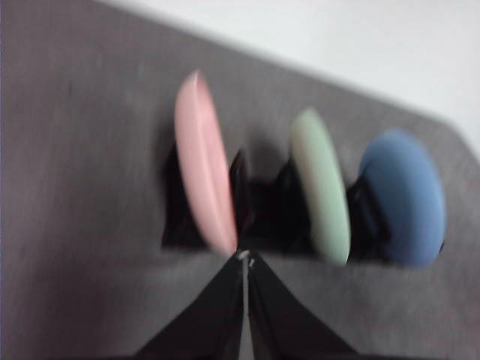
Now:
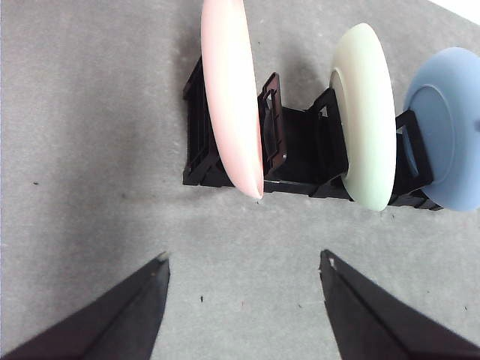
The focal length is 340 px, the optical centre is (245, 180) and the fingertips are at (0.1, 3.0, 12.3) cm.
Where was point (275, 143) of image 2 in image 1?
[244, 206]
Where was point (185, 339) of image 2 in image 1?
out of view
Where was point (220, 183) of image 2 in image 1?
[197, 245]
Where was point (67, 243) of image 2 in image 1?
[50, 304]
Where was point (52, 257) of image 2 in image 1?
[35, 319]
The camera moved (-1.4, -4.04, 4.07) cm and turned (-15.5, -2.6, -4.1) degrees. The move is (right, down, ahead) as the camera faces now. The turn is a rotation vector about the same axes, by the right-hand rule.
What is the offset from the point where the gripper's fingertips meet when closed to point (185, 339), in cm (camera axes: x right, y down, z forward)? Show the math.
Match in image 1: out of view, so can't triangulate
Depth by eye ≈ 30.8 cm
Right of the camera = (x - centre x) * depth / focal length = (185 - 245) * 30.8 / 340 = -5.4 cm
Down from the camera = (y - centre y) * depth / focal length = (339 - 180) * 30.8 / 340 = 14.4 cm
From the fingertips = (right, down, depth) - fingertips = (-5.4, 14.4, 30.8) - (0.1, 3.0, 12.3) = (-5.5, 11.4, 18.5) cm
Between the fingers? no
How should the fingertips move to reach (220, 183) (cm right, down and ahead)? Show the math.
Match in image 1: (197, 245)
Lens distortion: small
Without the rotation = (197, 245) rotated by (15.5, 2.6, 4.1) degrees = (212, 149)
Shift in y = 149 - 183 = -34 px
Pixels from centre = 149 - 180 = -31 px
Depth = (focal length * move down - pixels from centre * move ahead) / shift = (340 * (-4.04) - (-31) * 4.07) / (-34) = (-1373.6 - (-126.17)) / (-34) = -1247.43 / (-34) = 36.7 cm
Right of the camera = (x - centre x) * depth / focal length = (220 - 245) * 36.7 / 340 = -2.7 cm
Down from the camera = (y - centre y) * depth / focal length = (183 - 180) * 36.7 / 340 = 0.3 cm
From the fingertips = (right, down, depth) - fingertips = (-2.7, 0.3, 36.7) - (0.1, 3.0, 12.3) = (-2.8, -2.7, 24.4) cm
Between the fingers? no
